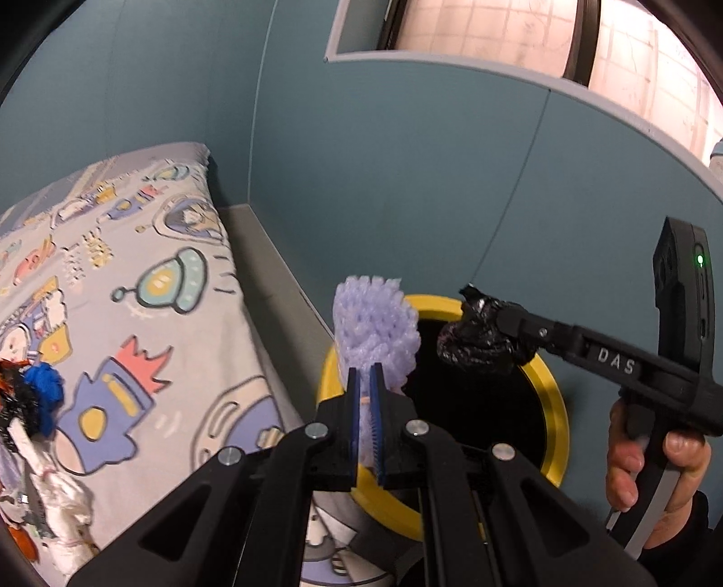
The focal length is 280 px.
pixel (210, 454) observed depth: 0.203 m
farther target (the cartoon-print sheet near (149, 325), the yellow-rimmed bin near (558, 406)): the cartoon-print sheet
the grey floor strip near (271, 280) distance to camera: 1.122 m
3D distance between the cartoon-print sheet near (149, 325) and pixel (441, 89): 0.591 m
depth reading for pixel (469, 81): 0.316 m
